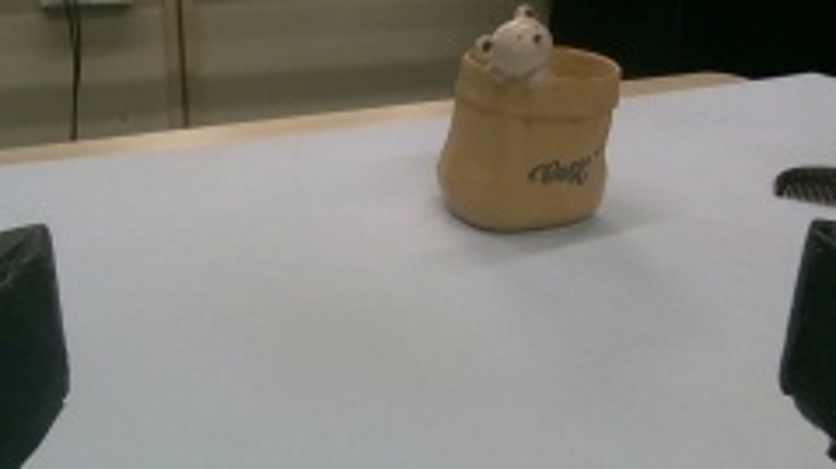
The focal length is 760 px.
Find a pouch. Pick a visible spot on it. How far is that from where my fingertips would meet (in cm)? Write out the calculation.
Where the fingertips would meet: at (411, 254), depth ~ 11.4 cm
Pouch: at (526, 141), depth ~ 35.5 cm
Forward = object depth - fingertip depth = 35.5 - 11.4 = 24.1 cm
Right of the fingertips ~ 7.4 cm
Down from the fingertips ~ -3.6 cm
Straight-line distance = sqrt(forward**2 + right**2 + down**2) = sqrt(24.1**2 + 7.4**2 + (-3.6)**2) = 25.5 cm
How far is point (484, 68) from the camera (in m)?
0.355
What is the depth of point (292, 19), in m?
1.591
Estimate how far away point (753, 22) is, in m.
1.208
